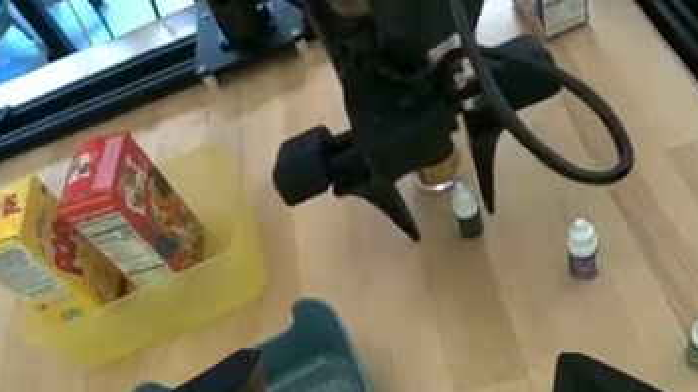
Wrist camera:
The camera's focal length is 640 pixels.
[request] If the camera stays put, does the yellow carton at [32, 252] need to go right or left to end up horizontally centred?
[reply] right
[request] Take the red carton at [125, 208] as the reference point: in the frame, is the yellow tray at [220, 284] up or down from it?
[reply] down
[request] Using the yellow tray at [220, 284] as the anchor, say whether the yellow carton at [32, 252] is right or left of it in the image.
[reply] left
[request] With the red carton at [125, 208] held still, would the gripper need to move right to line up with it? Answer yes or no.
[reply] no
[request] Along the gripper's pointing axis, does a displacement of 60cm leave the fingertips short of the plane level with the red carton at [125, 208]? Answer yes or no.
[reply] no
